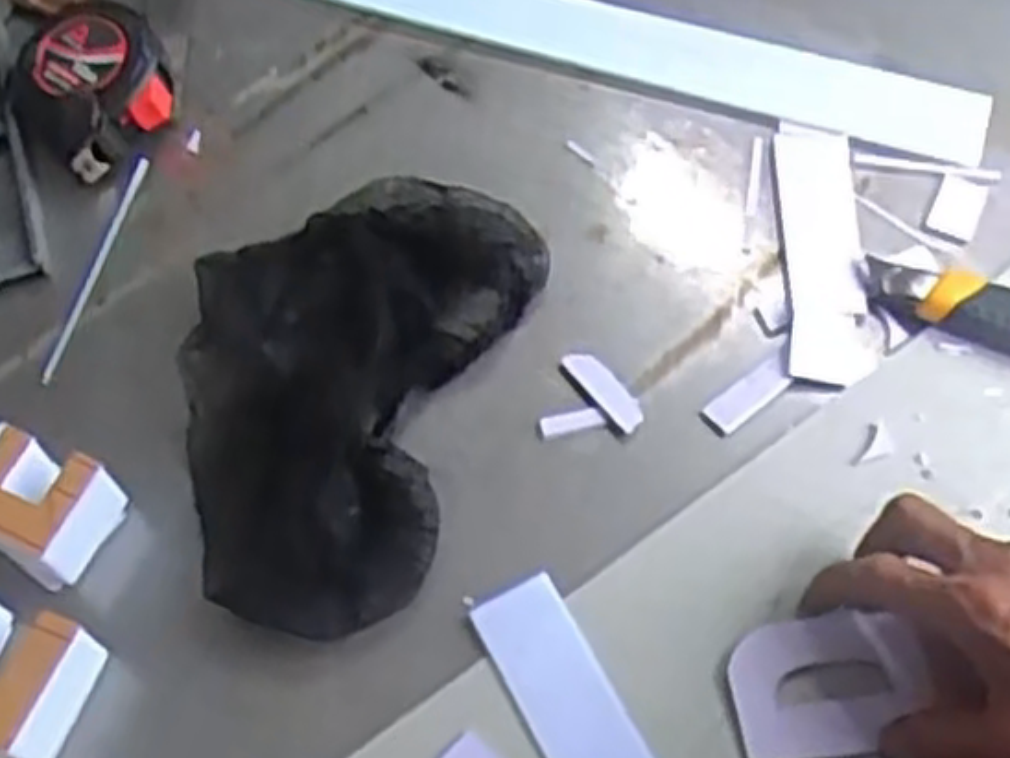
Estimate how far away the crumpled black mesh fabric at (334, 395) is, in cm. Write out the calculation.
Endpoints: (364, 185), (364, 629)
Physical size ≈ 21.3 cm
Apparent size = 629 - 185 = 444 px
Focal length ≈ 1300 px
Distance from the camera = focal length × physical size / apparent size = 1300 × 21.3 / 444 = 62.4 cm
